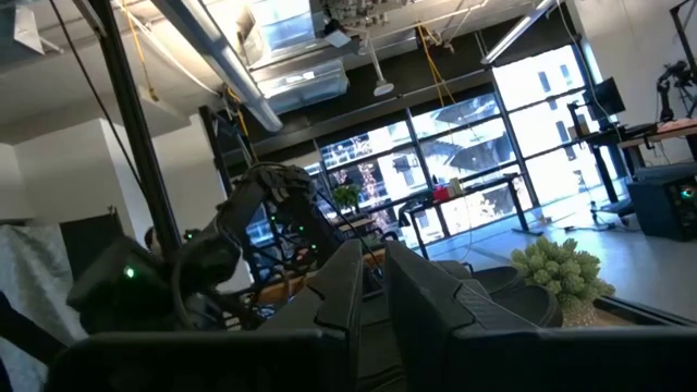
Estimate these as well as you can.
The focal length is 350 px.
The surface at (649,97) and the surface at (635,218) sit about 1.25 metres from each other.
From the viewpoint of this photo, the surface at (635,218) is 3.15 metres away.
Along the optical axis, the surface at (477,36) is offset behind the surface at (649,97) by 0.64 metres.
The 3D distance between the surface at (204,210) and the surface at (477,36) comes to 3.60 metres.
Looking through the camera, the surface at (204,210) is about 3.60 metres away.
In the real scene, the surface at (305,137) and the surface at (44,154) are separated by 2.47 metres, point to point.
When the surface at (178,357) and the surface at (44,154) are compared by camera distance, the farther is the surface at (44,154).
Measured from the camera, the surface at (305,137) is 4.09 metres away.
